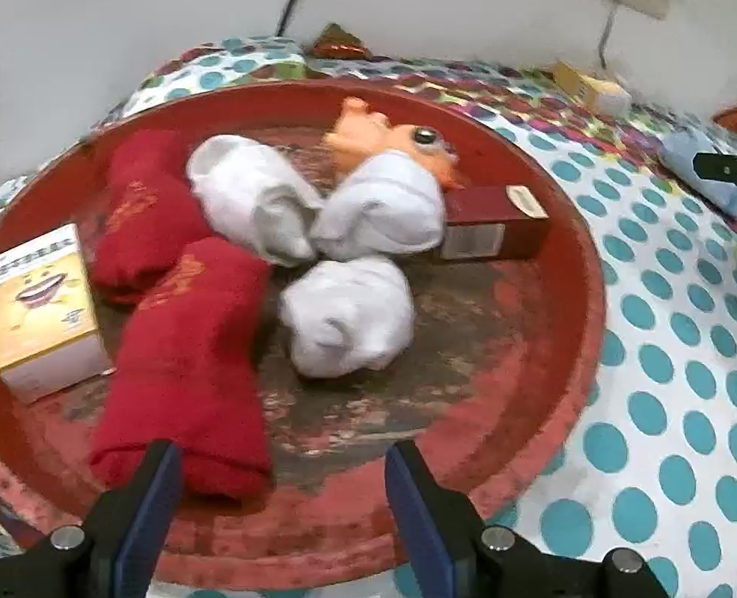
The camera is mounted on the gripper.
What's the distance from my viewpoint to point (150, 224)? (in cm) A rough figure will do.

18 centimeters

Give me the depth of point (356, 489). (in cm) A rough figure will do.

16 centimeters

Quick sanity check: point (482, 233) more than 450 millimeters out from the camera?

no

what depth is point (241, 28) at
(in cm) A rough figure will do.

44 centimeters

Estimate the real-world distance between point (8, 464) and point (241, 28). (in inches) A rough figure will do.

19 inches

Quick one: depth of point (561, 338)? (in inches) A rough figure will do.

8 inches

